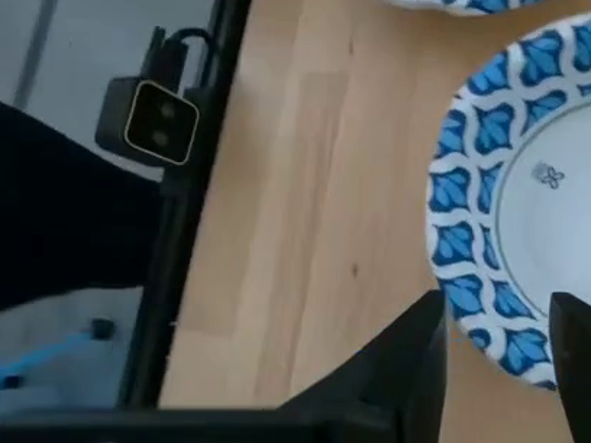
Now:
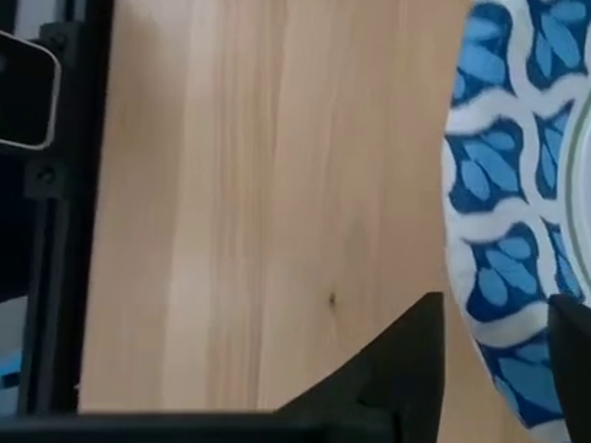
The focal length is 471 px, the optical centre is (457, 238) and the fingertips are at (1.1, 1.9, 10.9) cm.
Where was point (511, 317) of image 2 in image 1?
[453, 264]
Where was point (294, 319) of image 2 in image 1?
[330, 280]
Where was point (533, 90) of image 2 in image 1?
[478, 154]
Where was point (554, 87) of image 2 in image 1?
[490, 154]
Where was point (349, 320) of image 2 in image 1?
[365, 281]
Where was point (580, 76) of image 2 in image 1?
[506, 149]
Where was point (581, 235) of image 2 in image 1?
[502, 235]
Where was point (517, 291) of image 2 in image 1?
[459, 254]
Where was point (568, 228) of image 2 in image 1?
[495, 230]
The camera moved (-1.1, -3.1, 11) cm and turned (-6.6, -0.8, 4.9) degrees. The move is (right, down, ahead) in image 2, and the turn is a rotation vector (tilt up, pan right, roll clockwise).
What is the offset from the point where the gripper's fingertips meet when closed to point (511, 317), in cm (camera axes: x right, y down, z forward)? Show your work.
In image 1: (453, 264)
Lens distortion: small
Corrected for the turn = (453, 264) rotated by (6.6, 0.8, -4.9) degrees = (459, 210)
Disparity in y = 210 - 317 = -107 px
Pixels from centre = 210 - 238 = -28 px
Depth = (focal length · move down - pixels from centre · move ahead) / disparity = (471 · (-3.1) - (-28) · 11) / (-107) = (-1460.1 - (-308)) / (-107) = -1152.1 / (-107) = 10.8 cm
Right of the camera = (x - centre x) · depth / focal length = (511 - 457) · 10.8 / 471 = 1.2 cm
Down from the camera = (y - centre y) · depth / focal length = (317 - 238) · 10.8 / 471 = 1.8 cm
From the fingertips = (right, down, depth) - fingertips = (1.2, 1.8, 10.8) - (1.1, 1.9, 10.9) = (0.1, -0.1, -0.1) cm
Between the fingers? yes
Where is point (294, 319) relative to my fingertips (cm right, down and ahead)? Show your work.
In image 1: (330, 280)
Lens distortion: small
Corrected for the turn = (330, 280) rotated by (6.6, 0.8, -4.9) degrees = (339, 236)
Disparity in y = 236 - 319 = -83 px
Pixels from centre = 236 - 238 = -2 px
Depth = (focal length · move down - pixels from centre · move ahead) / disparity = (471 · (-3.1) - (-2) · 11) / (-83) = (-1460.1 - (-22)) / (-83) = -1438.1 / (-83) = 17.3 cm
Right of the camera = (x - centre x) · depth / focal length = (294 - 457) · 17.3 / 471 = -6.0 cm
Down from the camera = (y - centre y) · depth / focal length = (319 - 238) · 17.3 / 471 = 3.0 cm
From the fingertips = (right, down, depth) - fingertips = (-6.0, 3.0, 17.3) - (1.1, 1.9, 10.9) = (-7.1, 1.1, 6.4) cm
Between the fingers? no
